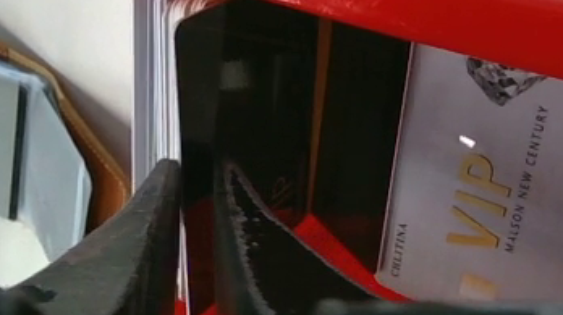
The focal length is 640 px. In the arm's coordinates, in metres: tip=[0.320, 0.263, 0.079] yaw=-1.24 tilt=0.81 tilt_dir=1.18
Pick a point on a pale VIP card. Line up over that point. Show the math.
Pale VIP card: pixel (524, 168)
Where the gripper would land: (241, 145)
Error right in the image ≈ 0.063 m
Error up in the image ≈ 0.007 m (measured in the arm's xy plane; from this camera angle, the point appears below the landing spot)
Image right, in the arm's axes = (cos(yaw), sin(yaw)) = (cos(-1.24), sin(-1.24)) = (0.325, -0.946)
Image up, in the arm's axes = (-sin(yaw), cos(yaw)) = (0.946, 0.325)
Move = error right × image right + error up × image up = 0.063 × (0.325, -0.946) + 0.007 × (0.946, 0.325) = (0.027, -0.057) m
Target = tip + move = (0.320, 0.263) + (0.027, -0.057) = (0.347, 0.206) m
Length of the move = √(0.027² + (-0.057)²) = 0.063 m
Lined up already (within 0.02 m)? 0.063 ≥ 0.02, so no
